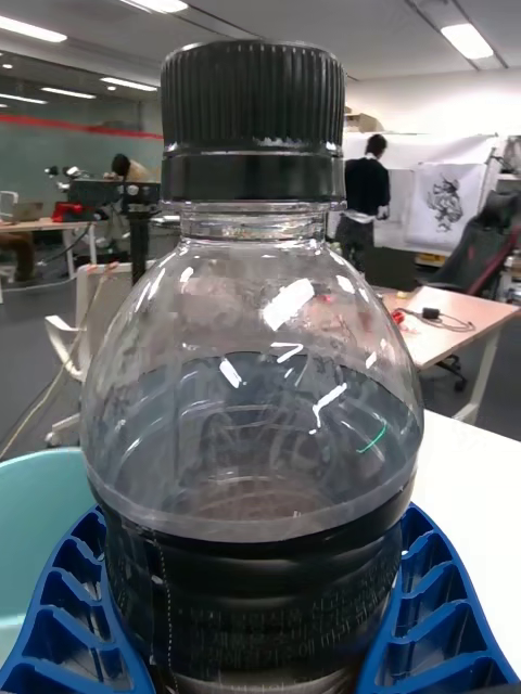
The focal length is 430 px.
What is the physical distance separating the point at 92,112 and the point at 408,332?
22.203ft

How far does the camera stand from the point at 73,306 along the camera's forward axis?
4.351m

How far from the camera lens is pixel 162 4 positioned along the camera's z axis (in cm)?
440.5

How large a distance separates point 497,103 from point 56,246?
614.3cm

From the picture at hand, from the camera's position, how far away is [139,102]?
6.905 metres

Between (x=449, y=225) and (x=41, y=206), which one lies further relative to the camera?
(x=449, y=225)

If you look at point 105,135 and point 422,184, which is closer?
point 422,184

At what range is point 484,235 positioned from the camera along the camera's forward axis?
277.4 centimetres

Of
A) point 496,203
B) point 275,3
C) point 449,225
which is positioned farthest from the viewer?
point 449,225

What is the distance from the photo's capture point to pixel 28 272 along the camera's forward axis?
4.688 m

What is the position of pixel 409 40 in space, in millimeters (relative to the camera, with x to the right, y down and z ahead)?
(1756, -3580, 4885)

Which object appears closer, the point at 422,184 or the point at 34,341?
the point at 34,341

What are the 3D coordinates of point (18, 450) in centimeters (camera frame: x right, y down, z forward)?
(-119.8, 50.9, 211.4)

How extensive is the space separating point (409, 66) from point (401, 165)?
1.320 m

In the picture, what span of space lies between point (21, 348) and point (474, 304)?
10.423ft

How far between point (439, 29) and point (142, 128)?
181.63 inches

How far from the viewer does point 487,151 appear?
5097mm

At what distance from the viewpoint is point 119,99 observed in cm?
670.2

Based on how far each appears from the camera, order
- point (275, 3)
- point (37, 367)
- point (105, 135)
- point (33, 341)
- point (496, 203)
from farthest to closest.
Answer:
point (105, 135), point (275, 3), point (33, 341), point (37, 367), point (496, 203)

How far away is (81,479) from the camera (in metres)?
0.382

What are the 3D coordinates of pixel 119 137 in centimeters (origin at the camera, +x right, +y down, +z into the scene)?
(-224.1, -343.3, 684.0)

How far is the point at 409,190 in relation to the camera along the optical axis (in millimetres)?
5796

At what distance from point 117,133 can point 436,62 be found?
479.0 cm
